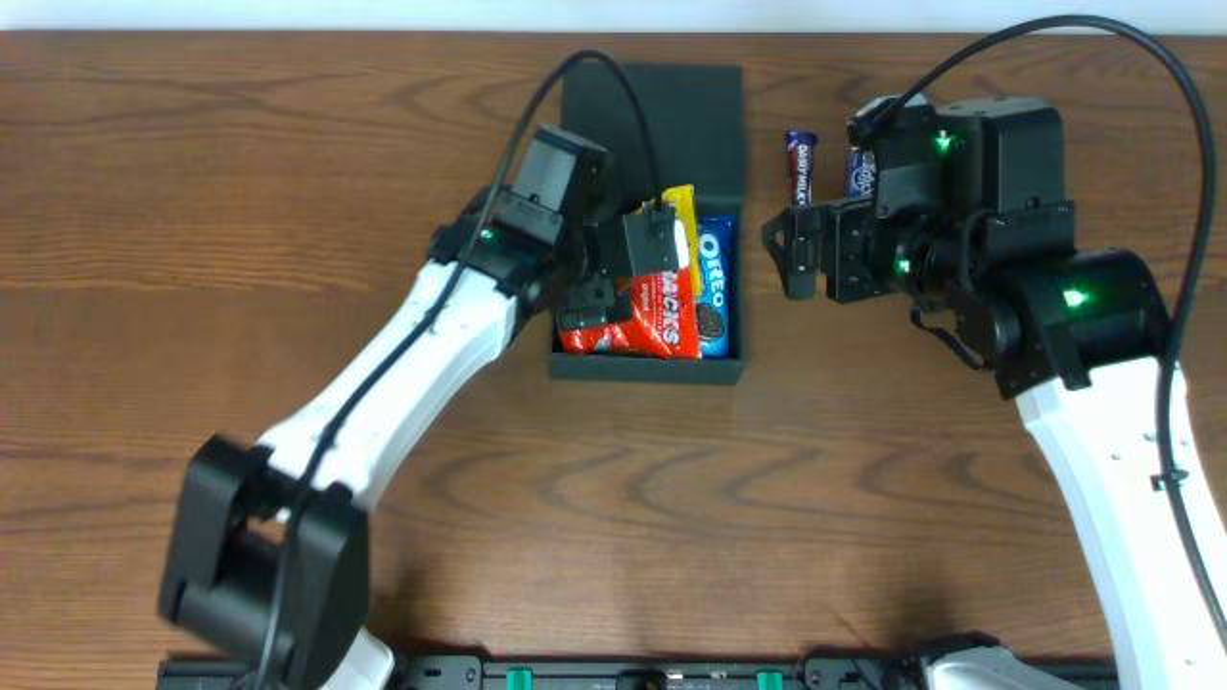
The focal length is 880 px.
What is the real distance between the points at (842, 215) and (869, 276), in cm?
5.1
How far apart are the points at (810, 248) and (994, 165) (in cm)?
15.0
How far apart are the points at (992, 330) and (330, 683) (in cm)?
46.4
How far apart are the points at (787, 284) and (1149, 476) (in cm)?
26.3
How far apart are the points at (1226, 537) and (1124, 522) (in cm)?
4.5
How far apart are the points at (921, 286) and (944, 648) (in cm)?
31.4
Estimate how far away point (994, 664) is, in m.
0.64
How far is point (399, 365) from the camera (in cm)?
49.7
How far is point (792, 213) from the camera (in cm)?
58.6
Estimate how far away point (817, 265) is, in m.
0.60
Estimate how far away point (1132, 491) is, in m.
0.41
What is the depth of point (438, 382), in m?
0.51
